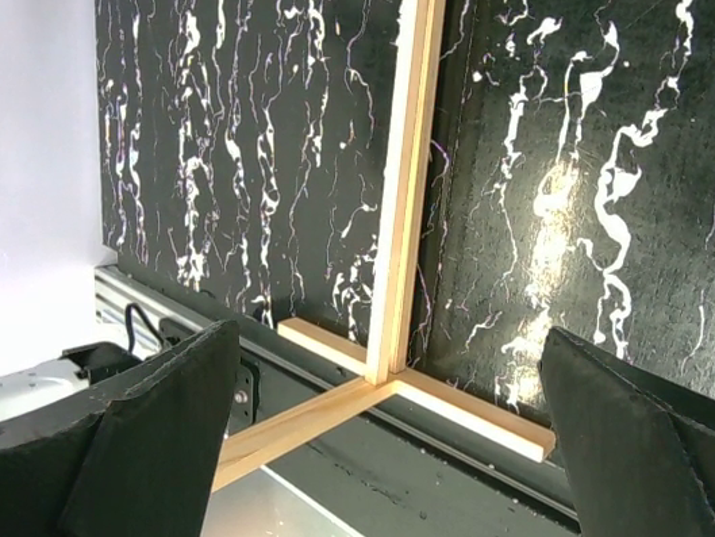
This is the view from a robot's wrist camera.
Input: Please report the distance between the lens and pixel [184, 92]. Measure in mm. Digits only.
Output: 606
Input: Is the camera more than 140 mm away from pixel [60, 428]? Answer yes or no.
Output: no
Input: Figure out whether pixel [181, 187] or pixel [195, 375] is nearer the camera.
Output: pixel [195, 375]
Input: Can you see whether pixel [618, 514] or pixel [198, 121] is farther from the camera?
Output: pixel [198, 121]
Input: distance camera pixel [621, 198]
Measure in mm. Digits only.
Output: 307
Input: How far is pixel [60, 428] from pixel [195, 375], in mm? Digits only.
Output: 40
Input: Tell me how far it is between pixel [618, 514] and pixel [621, 198]. Measure in mm. Digits only.
Output: 255
